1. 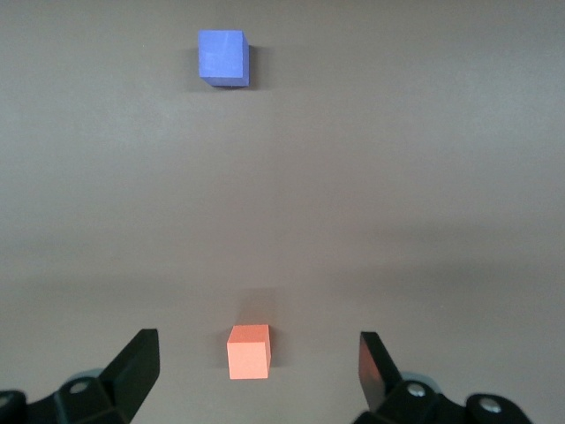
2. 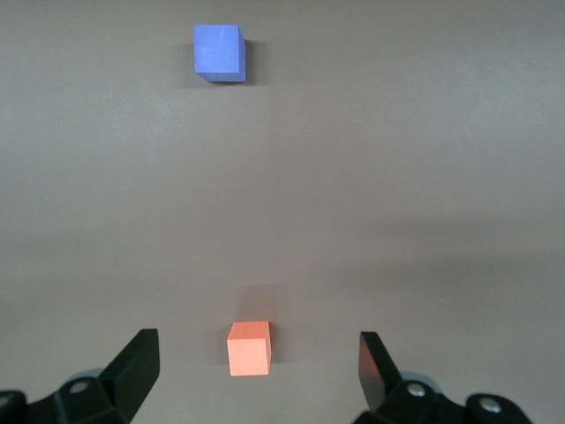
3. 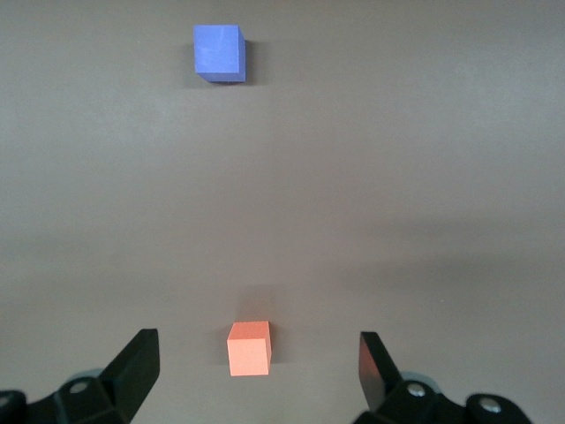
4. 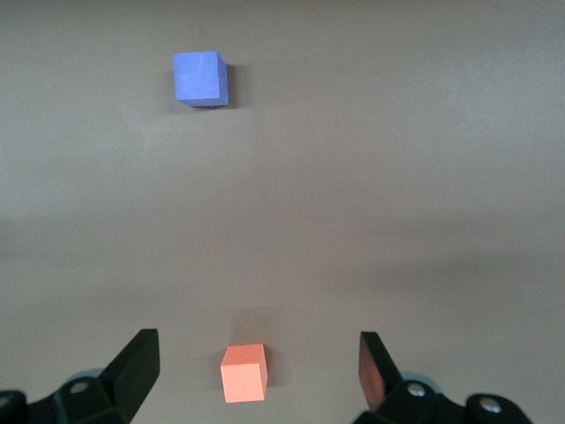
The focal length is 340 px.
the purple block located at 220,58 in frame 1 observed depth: 45.3 centimetres
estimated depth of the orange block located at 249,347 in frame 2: 52.9 centimetres
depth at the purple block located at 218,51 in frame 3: 44.7 centimetres
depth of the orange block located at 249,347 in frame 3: 52.9 centimetres
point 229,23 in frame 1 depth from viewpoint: 50.1 centimetres
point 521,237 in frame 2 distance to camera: 54.1 centimetres
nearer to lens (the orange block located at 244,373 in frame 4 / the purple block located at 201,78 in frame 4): The purple block
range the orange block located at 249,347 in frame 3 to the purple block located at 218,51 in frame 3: 43.0 centimetres
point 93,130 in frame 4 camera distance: 52.3 centimetres
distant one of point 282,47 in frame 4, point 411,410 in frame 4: Point 282,47 in frame 4
